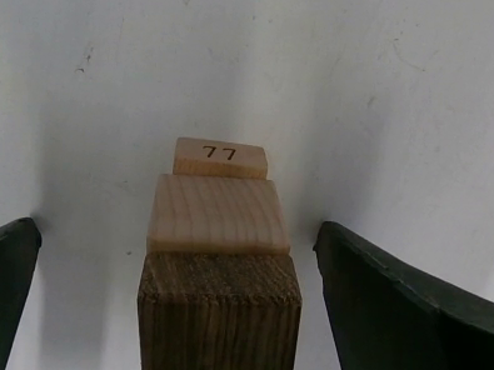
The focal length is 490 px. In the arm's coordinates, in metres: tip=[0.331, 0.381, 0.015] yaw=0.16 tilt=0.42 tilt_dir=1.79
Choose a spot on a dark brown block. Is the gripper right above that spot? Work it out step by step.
Dark brown block: at (220, 361)
Spot straight below the gripper: (175, 230)
Gap right in the image ≈ 0.013 m
Gap up in the image ≈ 0.008 m, after correcting for the viewing angle (in raw pixels, the point is below the landing spot)
Image right, in the arm's axes = (cos(yaw), sin(yaw)) = (cos(0.16), sin(0.16)) = (0.987, 0.159)
Image up, in the arm's axes = (-sin(yaw), cos(yaw)) = (-0.159, 0.987)
Move = gap right × image right + gap up × image up = 0.013 × (0.987, 0.159) + 0.008 × (-0.159, 0.987) = (0.012, 0.010) m
Target = tip + move = (0.331, 0.381) + (0.012, 0.010) = (0.343, 0.391) m
Distance to move = √(0.012² + 0.010²) = 0.016 m
Lined up (within 0.02 m)? 0.016 < 0.02, so yes
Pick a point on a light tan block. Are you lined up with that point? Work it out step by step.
Light tan block: at (218, 215)
Spot straight below the gripper: (175, 230)
Gap right in the image ≈ 0.012 m
Gap up in the image ≈ 0.025 m
Image right, in the arm's axes = (cos(yaw), sin(yaw)) = (cos(0.16), sin(0.16)) = (0.987, 0.159)
Image up, in the arm's axes = (-sin(yaw), cos(yaw)) = (-0.159, 0.987)
Move = gap right × image right + gap up × image up = 0.012 × (0.987, 0.159) + 0.025 × (-0.159, 0.987) = (0.008, 0.027) m
Target = tip + move = (0.331, 0.381) + (0.008, 0.027) = (0.339, 0.408) m
Distance to move = √(0.008² + 0.027²) = 0.028 m
Lined up (within 0.02 m)? 0.028 ≥ 0.02, so no
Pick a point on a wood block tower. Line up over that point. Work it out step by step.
Wood block tower: at (220, 249)
Spot straight below the gripper: (175, 230)
Gap right in the image ≈ 0.013 m
Gap up in the image ≈ 0.024 m, after correcting for the viewing angle (in raw pixels, the point is below the landing spot)
Image right, in the arm's axes = (cos(yaw), sin(yaw)) = (cos(0.16), sin(0.16)) = (0.987, 0.159)
Image up, in the arm's axes = (-sin(yaw), cos(yaw)) = (-0.159, 0.987)
Move = gap right × image right + gap up × image up = 0.013 × (0.987, 0.159) + 0.024 × (-0.159, 0.987) = (0.009, 0.026) m
Target = tip + move = (0.331, 0.381) + (0.009, 0.026) = (0.340, 0.407) m
Distance to move = √(0.009² + 0.026²) = 0.028 m
Lined up already (within 0.02 m)? 0.028 ≥ 0.02, so no
